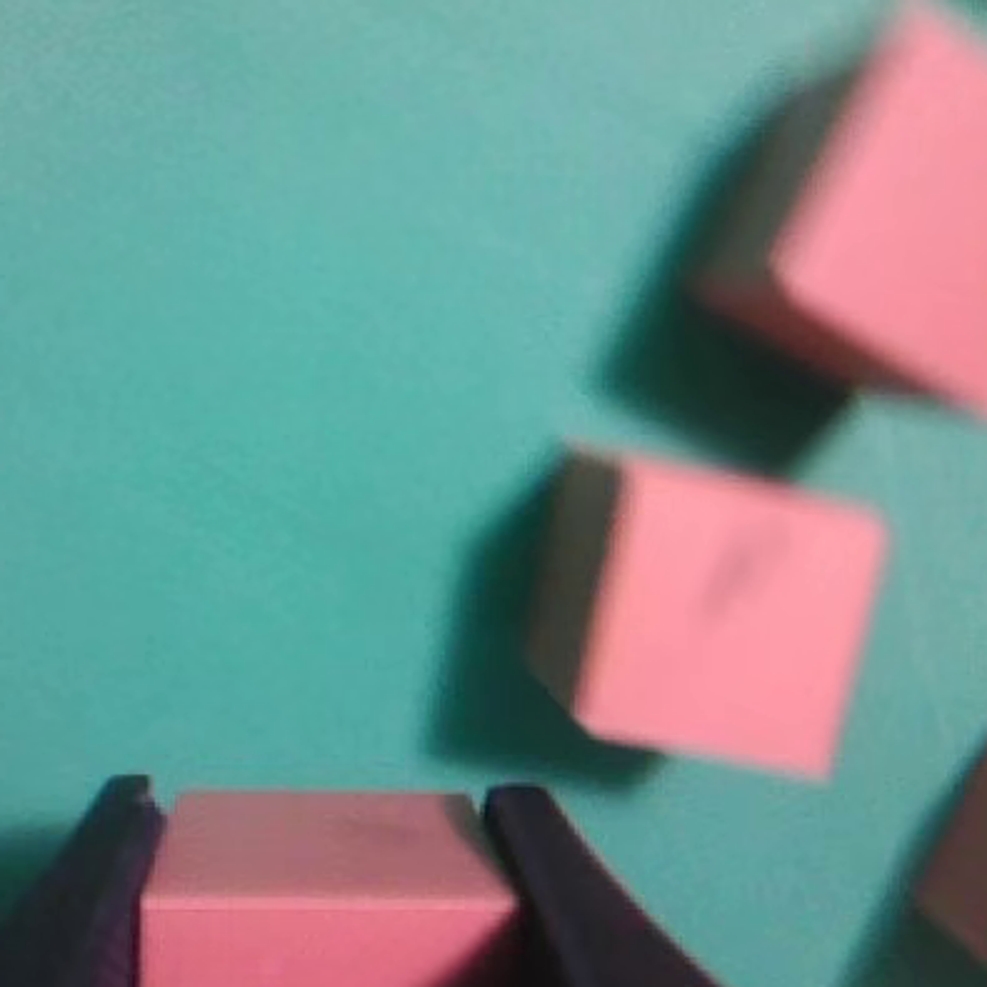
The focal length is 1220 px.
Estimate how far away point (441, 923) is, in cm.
9.4
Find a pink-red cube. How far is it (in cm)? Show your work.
Position in the image: (328, 930)
Opposite edges: (141, 973), (508, 973)
Apparent span = 508 - 141 = 367 px
Physical span: about 2.8 cm
Depth = focal length * physical span / apparent span = 1220 * 2.8 / 367 = 9.3 cm
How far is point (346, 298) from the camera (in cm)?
15.4
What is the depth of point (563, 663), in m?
0.14
